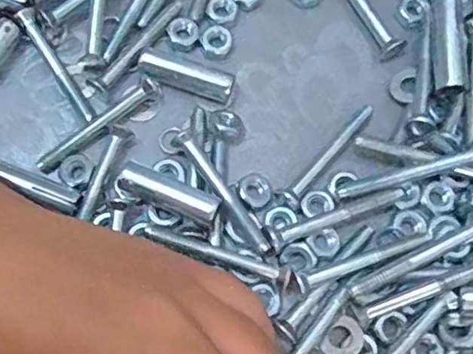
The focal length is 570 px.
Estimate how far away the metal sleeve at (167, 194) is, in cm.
21.7
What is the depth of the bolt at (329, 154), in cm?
23.0
